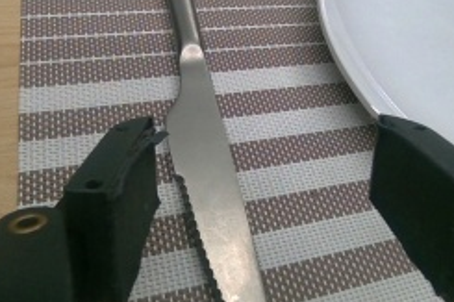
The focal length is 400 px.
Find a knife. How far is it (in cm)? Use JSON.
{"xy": [199, 145], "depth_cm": 13.8}
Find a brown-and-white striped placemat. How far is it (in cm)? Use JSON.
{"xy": [351, 295], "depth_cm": 12.3}
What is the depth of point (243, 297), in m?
0.113
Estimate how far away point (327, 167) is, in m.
0.148
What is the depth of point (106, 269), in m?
0.069
